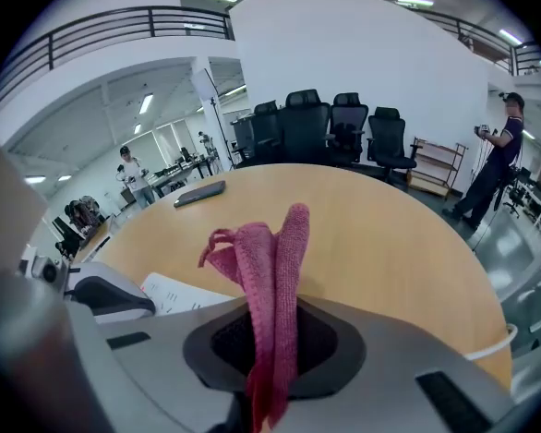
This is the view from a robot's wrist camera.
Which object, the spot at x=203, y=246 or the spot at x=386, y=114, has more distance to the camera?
The more distant is the spot at x=386, y=114.
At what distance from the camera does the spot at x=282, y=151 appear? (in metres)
It's roughly 1.60 m from the lens.
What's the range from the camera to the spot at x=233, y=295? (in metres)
It's 0.15 m away.
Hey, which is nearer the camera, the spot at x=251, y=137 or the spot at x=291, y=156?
That's the spot at x=291, y=156.
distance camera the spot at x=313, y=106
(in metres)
That's 1.18 m.
